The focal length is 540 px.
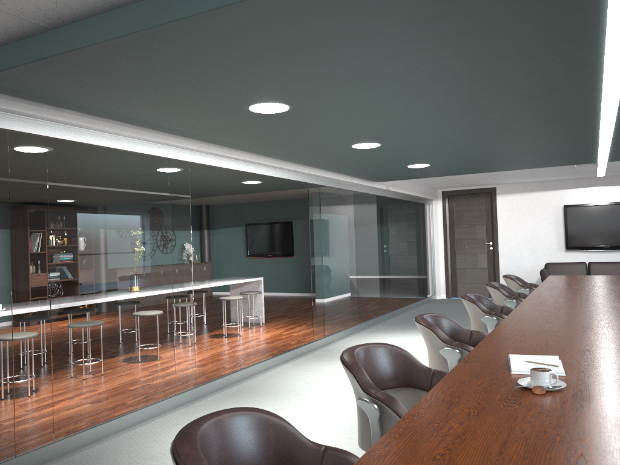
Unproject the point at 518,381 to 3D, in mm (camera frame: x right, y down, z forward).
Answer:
(689, 493, 1775)

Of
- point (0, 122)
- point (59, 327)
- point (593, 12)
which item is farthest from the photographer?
point (59, 327)

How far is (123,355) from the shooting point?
360 centimetres

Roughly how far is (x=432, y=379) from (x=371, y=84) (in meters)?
1.54

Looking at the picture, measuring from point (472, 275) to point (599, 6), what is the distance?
29.3 ft

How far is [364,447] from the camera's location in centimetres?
203

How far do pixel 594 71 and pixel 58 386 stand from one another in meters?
3.45

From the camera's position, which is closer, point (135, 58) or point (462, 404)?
point (462, 404)

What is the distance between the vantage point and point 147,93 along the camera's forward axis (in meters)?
2.89

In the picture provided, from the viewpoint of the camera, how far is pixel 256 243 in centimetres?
1269

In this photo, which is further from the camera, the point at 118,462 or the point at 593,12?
the point at 118,462

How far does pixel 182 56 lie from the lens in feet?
7.67

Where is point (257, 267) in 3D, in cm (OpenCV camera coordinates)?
(-126, 84, 1279)

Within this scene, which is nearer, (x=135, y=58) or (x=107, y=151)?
(x=135, y=58)

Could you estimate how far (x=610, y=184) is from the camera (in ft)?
30.7

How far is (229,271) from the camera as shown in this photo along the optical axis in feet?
43.2

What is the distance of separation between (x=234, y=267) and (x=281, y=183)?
238 inches

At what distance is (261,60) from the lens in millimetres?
2426

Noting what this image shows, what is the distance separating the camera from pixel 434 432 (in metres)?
1.37

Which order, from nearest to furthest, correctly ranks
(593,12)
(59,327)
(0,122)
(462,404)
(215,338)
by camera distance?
(462,404), (593,12), (0,122), (59,327), (215,338)

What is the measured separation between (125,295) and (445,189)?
26.9ft

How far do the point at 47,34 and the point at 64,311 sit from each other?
5.39 ft

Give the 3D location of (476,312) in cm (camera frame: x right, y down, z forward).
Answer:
(123, 59, 396)
